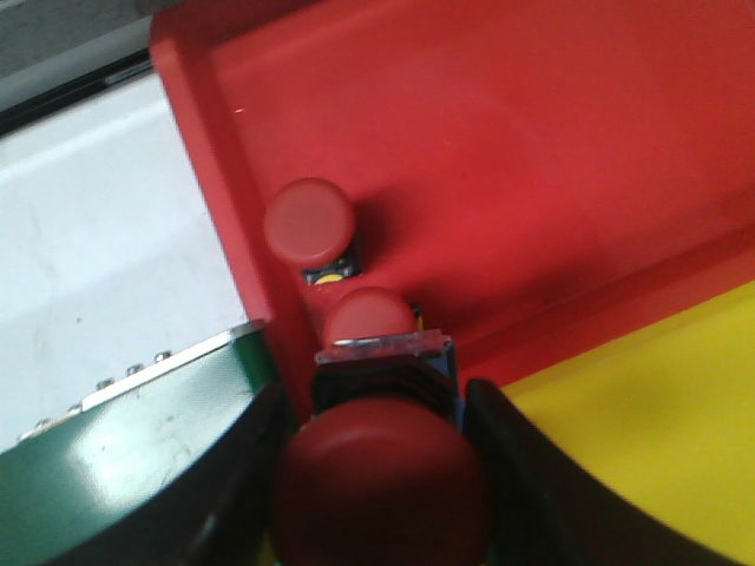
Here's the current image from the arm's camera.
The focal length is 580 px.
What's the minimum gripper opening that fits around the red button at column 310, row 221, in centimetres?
3.9cm

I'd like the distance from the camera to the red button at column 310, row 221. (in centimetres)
24.6cm

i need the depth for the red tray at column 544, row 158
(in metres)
0.319m

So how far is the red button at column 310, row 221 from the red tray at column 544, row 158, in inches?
5.8in

